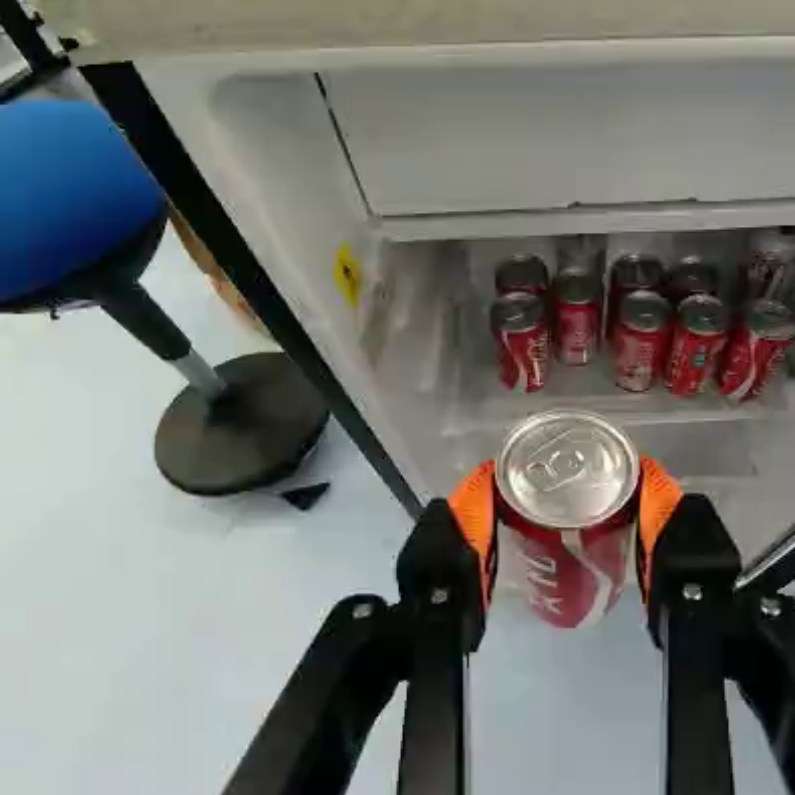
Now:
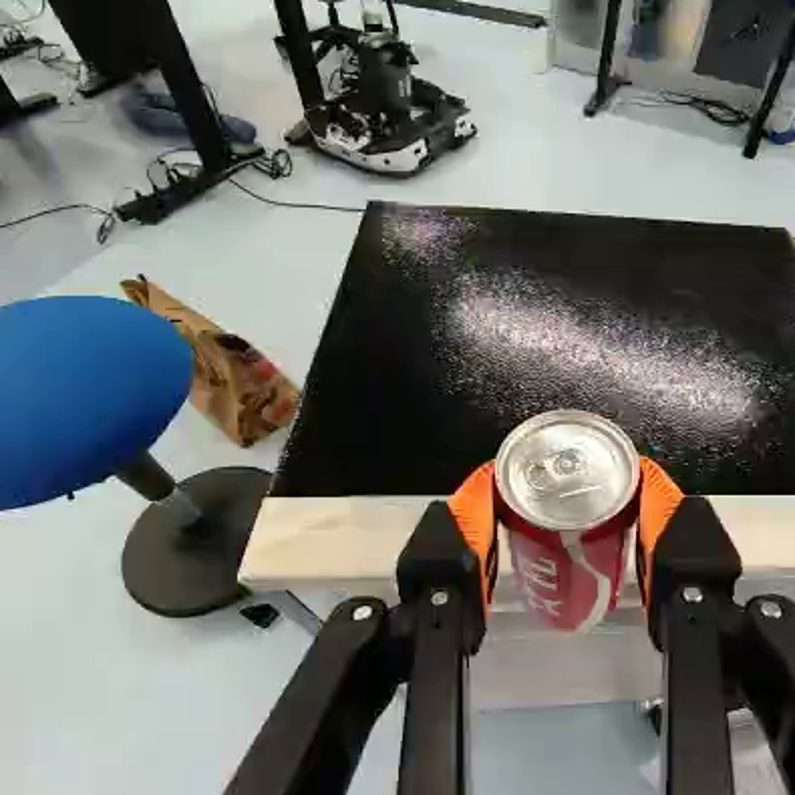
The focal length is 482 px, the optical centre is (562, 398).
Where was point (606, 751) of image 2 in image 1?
hidden
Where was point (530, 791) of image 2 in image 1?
[600, 673]
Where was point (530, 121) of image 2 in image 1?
hidden
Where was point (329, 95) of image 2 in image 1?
hidden
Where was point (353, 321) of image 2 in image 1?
out of view
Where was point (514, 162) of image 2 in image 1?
hidden
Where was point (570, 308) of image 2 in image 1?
out of view
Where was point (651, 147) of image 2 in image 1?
hidden
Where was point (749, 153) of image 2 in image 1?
out of view
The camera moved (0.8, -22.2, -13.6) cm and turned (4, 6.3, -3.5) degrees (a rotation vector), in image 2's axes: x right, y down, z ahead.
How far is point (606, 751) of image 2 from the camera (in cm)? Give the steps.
Match in image 1: hidden, so can't triangulate
Depth ≈ 88.9 cm
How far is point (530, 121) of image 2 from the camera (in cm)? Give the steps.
Match in image 1: hidden, so can't triangulate
Depth ≈ 246.5 cm
